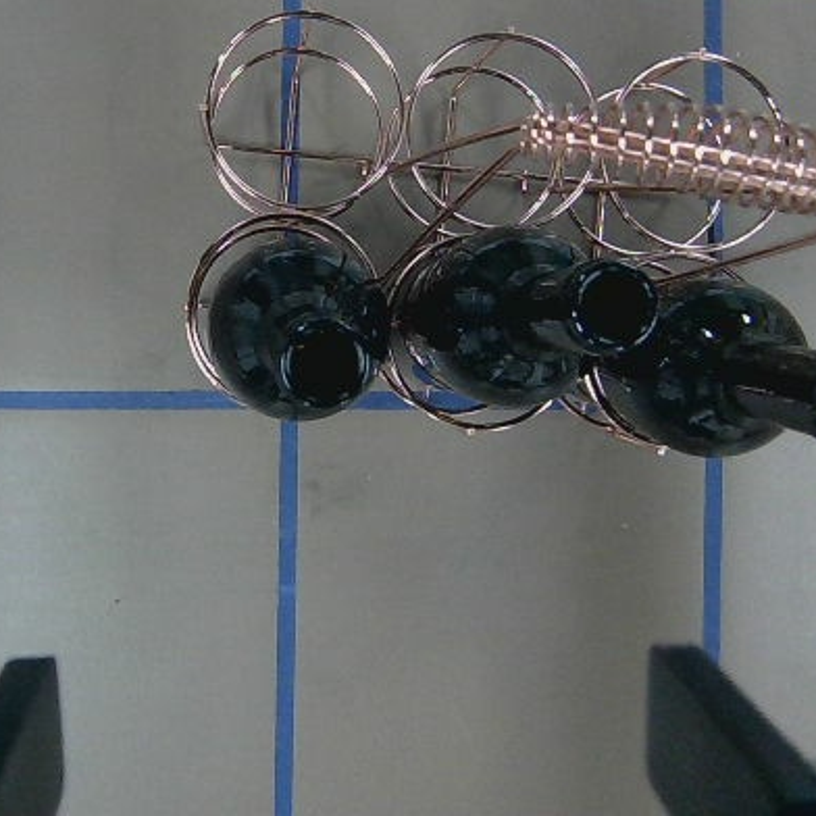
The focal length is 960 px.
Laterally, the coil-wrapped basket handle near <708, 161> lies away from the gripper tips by 8.2 centimeters right.
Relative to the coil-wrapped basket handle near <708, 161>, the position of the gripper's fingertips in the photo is lower.
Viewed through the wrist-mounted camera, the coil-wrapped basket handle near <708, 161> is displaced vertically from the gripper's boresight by 8.8 centimeters up.
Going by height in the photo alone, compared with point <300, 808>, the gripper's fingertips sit higher.
